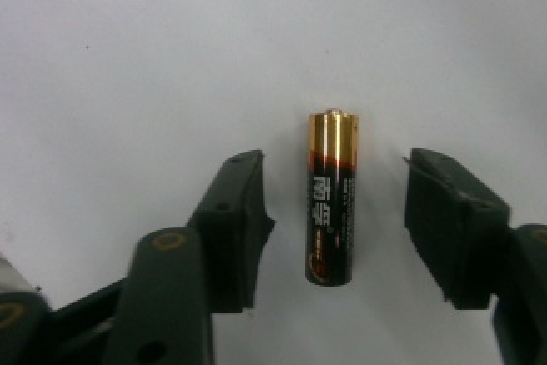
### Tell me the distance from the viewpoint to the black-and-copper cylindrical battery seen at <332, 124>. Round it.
10cm

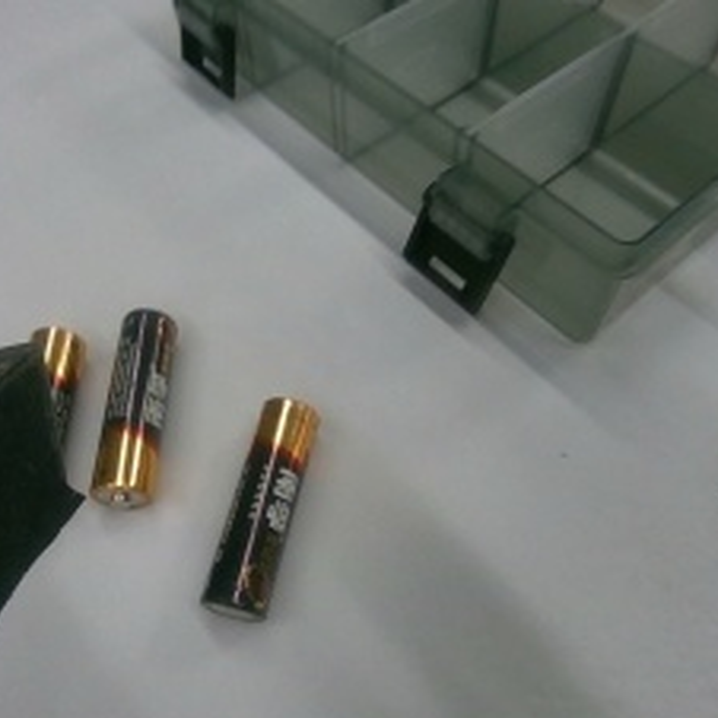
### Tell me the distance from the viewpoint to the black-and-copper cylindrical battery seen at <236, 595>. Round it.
14cm

